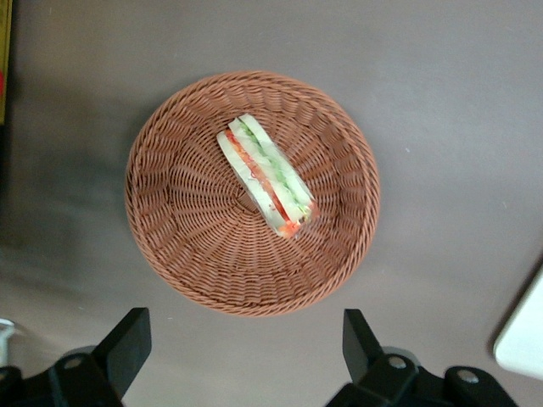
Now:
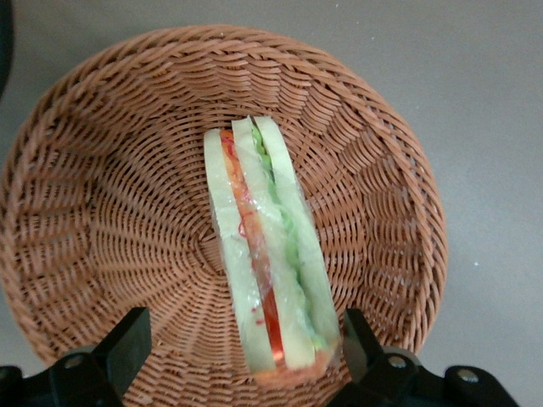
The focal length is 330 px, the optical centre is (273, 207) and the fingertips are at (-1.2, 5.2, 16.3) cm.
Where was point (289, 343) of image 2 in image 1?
[289, 212]
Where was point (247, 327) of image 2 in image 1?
[269, 213]
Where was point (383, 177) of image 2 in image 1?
[321, 121]
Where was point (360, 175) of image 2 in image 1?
[311, 125]
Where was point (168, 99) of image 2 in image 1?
[190, 126]
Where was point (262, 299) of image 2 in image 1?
[272, 200]
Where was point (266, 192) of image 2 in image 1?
[258, 152]
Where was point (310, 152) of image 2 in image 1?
[278, 123]
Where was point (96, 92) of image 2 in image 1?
[155, 137]
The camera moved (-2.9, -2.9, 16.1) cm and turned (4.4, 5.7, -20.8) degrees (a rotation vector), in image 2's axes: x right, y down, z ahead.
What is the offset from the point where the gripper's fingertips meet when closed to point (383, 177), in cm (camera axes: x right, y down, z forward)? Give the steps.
Match in image 1: (321, 121)
Lens distortion: small
Corrected for the turn = (321, 121) rotated by (-4.4, -5.7, 20.8) degrees = (310, 164)
Parallax in x = 310 − 383 = -73 px
Pixels from centre = 310 − 273 = 37 px
Depth = (focal length × move right − pixels from centre × move ahead) ÷ parallax = (330 × (-2.9) − 37 × 16.1) ÷ (-73) = (-957 − 595.7) ÷ (-73) = -1552.7 ÷ (-73) = 21.3 cm
Right of the camera = (x − centre x) × depth ÷ focal length = (383 − 273) × 21.3 ÷ 330 = 7.1 cm
Down from the camera = (y − centre y) × depth ÷ focal length = (177 − 207) × 21.3 ÷ 330 = -1.9 cm
Offset = (right, down, depth) − fingertips = (7.1, -1.9, 21.3) − (-1.2, 5.2, 16.3) = (8.3, -7.1, 5.0) cm
Would closing now pinch that exact spot? no
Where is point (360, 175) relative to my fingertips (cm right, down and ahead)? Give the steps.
Match in image 1: (311, 125)
Lens distortion: small
Corrected for the turn = (311, 125) rotated by (-4.4, -5.7, 20.8) degrees = (300, 164)
Parallax in x = 300 − 360 = -60 px
Pixels from centre = 300 − 273 = 27 px
Depth = (focal length × move right − pixels from centre × move ahead) ÷ parallax = (330 × (-2.9) − 27 × 16.1) ÷ (-60) = (-957 − 434.7) ÷ (-60) = -1391.7 ÷ (-60) = 23.2 cm
Right of the camera = (x − centre x) × depth ÷ focal length = (360 − 273) × 23.2 ÷ 330 = 6.1 cm
Down from the camera = (y − centre y) × depth ÷ focal length = (175 − 207) × 23.2 ÷ 330 = -2.2 cm
Offset = (right, down, depth) − fingertips = (6.1, -2.2, 23.2) − (-1.2, 5.2, 16.3) = (7.3, -7.4, 6.9) cm
Would closing now pinch that exact spot? no
